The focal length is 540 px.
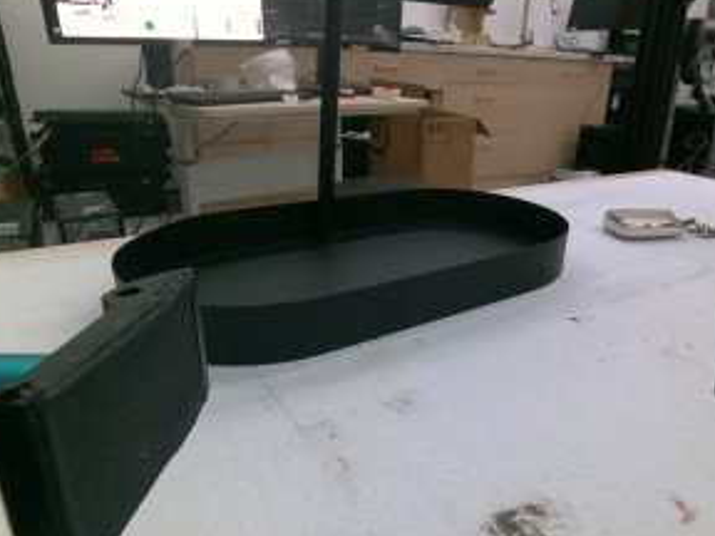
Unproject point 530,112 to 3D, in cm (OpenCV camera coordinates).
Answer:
(106.1, -95.3, 321.3)

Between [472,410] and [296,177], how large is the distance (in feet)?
6.419

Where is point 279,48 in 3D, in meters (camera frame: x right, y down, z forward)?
(-0.267, -0.765, 1.896)

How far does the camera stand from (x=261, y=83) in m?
1.832

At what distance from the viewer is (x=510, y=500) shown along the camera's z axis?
6.92 inches

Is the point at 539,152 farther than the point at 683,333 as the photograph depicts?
Yes

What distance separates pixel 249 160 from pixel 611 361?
182.7cm

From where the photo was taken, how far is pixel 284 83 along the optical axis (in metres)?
1.839

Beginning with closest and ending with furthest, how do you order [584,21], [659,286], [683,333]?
1. [683,333]
2. [659,286]
3. [584,21]

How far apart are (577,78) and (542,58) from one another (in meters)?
0.322

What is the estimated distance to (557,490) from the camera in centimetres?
17.9

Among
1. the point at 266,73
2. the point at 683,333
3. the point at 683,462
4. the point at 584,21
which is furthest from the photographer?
the point at 584,21

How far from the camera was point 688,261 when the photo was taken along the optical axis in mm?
390

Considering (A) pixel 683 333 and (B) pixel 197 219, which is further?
(B) pixel 197 219

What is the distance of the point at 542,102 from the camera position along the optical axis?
3225 mm

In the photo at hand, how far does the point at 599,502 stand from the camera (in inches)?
6.81

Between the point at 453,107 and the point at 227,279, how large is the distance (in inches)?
113.12

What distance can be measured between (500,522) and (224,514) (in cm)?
8.7

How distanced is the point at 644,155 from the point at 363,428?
4.908 feet

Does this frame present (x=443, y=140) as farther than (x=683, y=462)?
Yes

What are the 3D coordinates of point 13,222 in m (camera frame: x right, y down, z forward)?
(-0.855, -0.116, 1.424)

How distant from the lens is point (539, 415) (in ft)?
0.714

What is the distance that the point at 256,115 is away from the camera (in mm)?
1484
